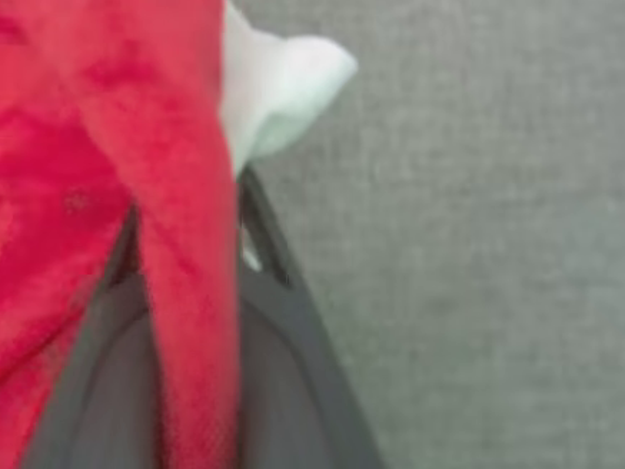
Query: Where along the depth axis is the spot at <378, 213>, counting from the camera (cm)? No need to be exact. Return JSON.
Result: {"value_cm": 16}
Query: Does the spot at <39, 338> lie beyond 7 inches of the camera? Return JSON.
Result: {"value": false}
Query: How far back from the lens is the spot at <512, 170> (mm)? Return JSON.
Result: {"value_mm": 165}
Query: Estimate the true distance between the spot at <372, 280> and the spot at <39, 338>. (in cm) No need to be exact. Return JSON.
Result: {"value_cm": 7}
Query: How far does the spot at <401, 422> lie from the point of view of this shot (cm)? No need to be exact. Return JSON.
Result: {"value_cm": 15}
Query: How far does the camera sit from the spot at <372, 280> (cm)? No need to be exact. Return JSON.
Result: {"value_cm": 15}
